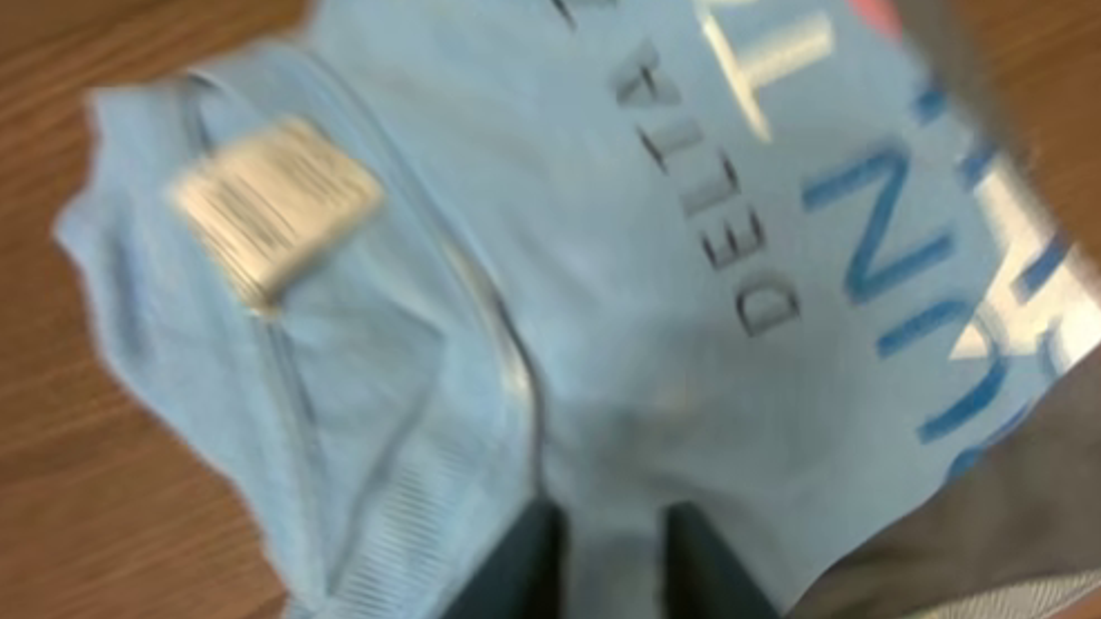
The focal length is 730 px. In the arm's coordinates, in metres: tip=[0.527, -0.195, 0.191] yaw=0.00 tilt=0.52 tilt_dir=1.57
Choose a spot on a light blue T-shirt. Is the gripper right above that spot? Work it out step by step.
Light blue T-shirt: pixel (709, 287)
Where the gripper would land: (610, 443)
Offset right in the picture ≈ 0.023 m
Offset up in the picture ≈ 0.039 m
Picture right, in the arm's axes = (cos(yaw), sin(yaw)) = (cos(0.00), sin(0.00)) = (1.000, 0.000)
Picture up, in the arm's axes = (-sin(yaw), cos(yaw)) = (0.000, 1.000)
Move = offset right × picture right + offset up × picture up = 0.023 × (1.000, 0.000) + 0.039 × (0.000, 1.000) = (0.023, 0.039) m
Target = tip + move = (0.527, -0.195) + (0.023, 0.039) = (0.550, -0.156) m
Distance to move = √(0.023² + 0.039²) = 0.045 m
Lined up (within 0.02 m)? 0.045 ≥ 0.02, so no
